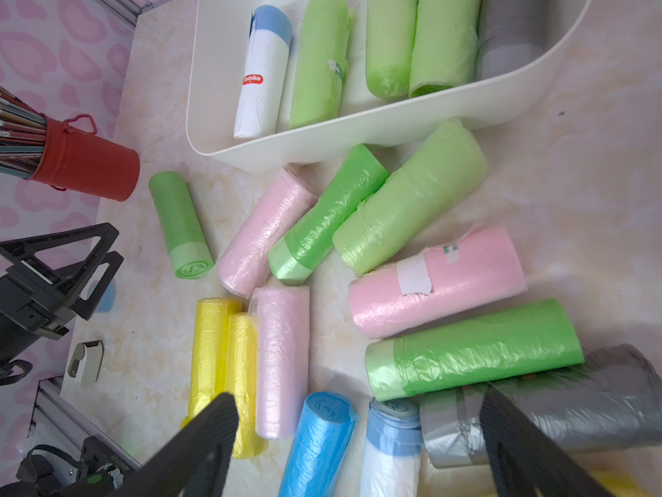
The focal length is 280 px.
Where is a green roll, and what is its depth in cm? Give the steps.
Location: (521, 340)
Edge pixels: (366, 369), (574, 329)
Size in the image = √((574 - 366)² + (369 - 329)²) = 212 px
Actual size ≈ 14.5 cm
Distance = focal length · actual size / size in the image = 280 · 14.5 / 212 = 19.2 cm
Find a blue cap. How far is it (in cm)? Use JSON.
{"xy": [270, 19], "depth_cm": 31.5}
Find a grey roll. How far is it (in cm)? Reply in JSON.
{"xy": [601, 404], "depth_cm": 16.4}
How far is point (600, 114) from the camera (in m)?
0.21
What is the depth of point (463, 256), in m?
0.20
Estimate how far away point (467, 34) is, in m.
0.22
